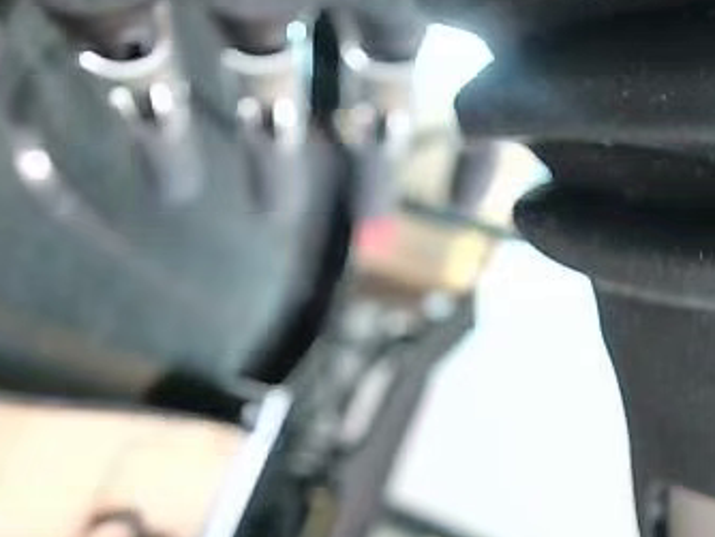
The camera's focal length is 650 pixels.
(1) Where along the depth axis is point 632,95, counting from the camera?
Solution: 2.2 inches
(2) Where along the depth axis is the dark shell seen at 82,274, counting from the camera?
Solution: 6.5 inches
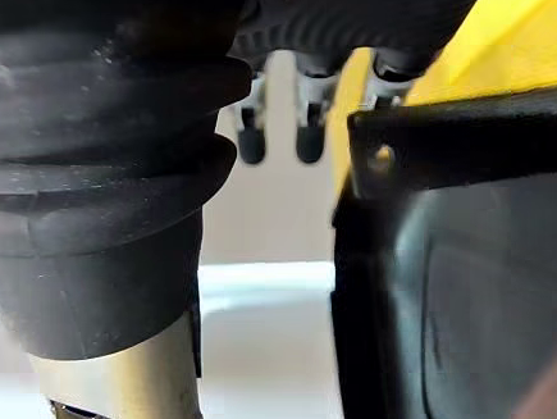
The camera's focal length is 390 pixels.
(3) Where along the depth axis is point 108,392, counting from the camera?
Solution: 3.3 inches
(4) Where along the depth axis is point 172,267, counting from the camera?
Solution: 3.1 inches
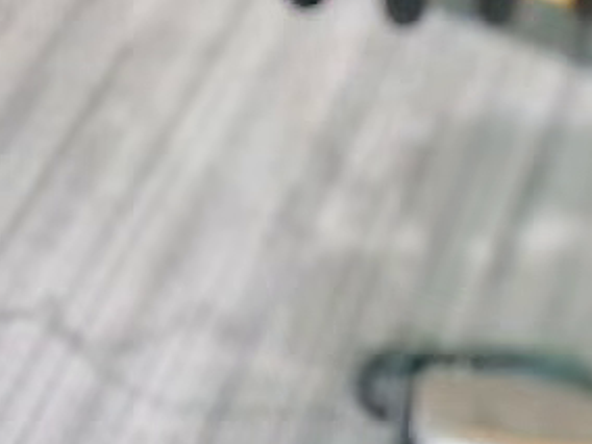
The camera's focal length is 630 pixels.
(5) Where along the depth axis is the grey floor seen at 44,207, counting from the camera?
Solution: 22.2 inches
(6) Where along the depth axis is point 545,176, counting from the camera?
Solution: 19.4 inches
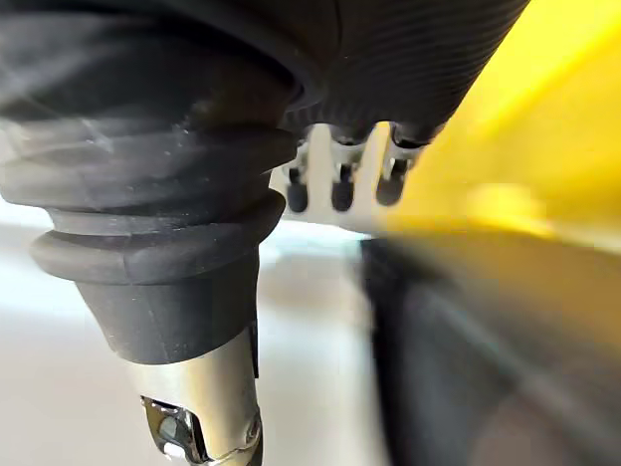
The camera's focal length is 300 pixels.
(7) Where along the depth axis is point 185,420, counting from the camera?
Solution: 3.5 inches
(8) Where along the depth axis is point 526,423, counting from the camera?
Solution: 4.9 inches
